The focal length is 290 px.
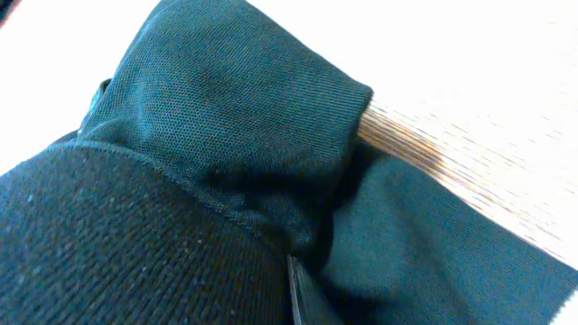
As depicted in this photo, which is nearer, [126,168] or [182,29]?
[126,168]

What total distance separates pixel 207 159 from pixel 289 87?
0.121 feet

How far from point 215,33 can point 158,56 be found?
0.79 inches

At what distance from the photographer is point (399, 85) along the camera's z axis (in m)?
0.129

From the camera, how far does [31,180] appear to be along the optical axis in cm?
6.8

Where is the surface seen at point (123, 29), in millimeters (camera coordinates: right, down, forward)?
(-132, -107, 235)

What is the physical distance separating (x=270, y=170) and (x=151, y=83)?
0.047 meters

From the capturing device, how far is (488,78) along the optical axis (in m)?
0.114

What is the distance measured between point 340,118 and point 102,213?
7.4 centimetres

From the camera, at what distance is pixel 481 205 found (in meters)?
0.108

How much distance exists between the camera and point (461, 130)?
0.115 m

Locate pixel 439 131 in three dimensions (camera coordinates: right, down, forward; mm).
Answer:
(62, -12, 119)

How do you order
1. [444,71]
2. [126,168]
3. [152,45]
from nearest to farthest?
[126,168], [152,45], [444,71]

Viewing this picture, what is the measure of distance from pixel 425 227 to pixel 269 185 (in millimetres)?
58

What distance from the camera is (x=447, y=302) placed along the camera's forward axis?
95 mm

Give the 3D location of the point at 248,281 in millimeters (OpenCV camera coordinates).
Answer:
(-9, 29, 70)

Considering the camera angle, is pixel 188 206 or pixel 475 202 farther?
pixel 475 202

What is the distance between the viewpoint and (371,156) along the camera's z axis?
0.373 feet

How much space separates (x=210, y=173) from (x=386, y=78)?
0.091 meters

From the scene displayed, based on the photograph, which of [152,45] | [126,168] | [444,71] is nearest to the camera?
[126,168]

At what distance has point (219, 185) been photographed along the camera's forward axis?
3.51 inches

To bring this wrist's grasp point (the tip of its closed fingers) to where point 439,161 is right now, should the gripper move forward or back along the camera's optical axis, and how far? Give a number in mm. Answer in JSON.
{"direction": "forward", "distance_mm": 22}

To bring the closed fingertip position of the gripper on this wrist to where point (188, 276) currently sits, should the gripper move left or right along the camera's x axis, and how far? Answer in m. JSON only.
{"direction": "left", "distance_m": 0.021}

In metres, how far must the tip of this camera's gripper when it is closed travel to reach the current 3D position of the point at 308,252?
0.013

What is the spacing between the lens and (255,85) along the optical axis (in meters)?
0.097

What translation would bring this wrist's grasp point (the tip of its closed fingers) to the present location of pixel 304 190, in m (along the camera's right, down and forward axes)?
(0.007, -0.025, 0.005)

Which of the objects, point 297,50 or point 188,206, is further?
point 297,50
